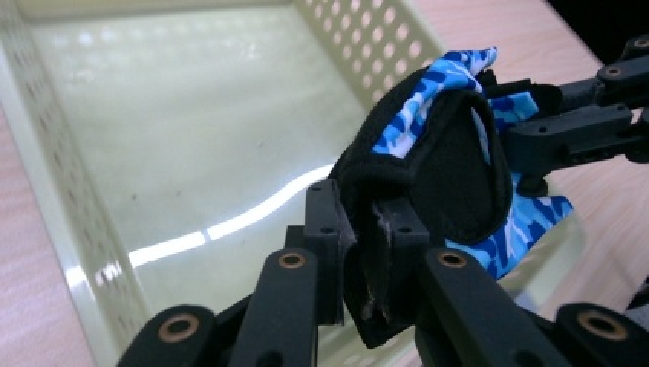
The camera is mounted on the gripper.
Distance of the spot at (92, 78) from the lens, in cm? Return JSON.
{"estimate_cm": 19.9}

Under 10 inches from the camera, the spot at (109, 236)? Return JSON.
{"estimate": true}

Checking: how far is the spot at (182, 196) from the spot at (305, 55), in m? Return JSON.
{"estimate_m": 0.157}

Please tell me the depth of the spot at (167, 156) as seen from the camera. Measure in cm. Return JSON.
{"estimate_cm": 19.6}

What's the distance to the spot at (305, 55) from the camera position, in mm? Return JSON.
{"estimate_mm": 276}

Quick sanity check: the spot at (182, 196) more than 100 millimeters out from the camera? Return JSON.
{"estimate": true}

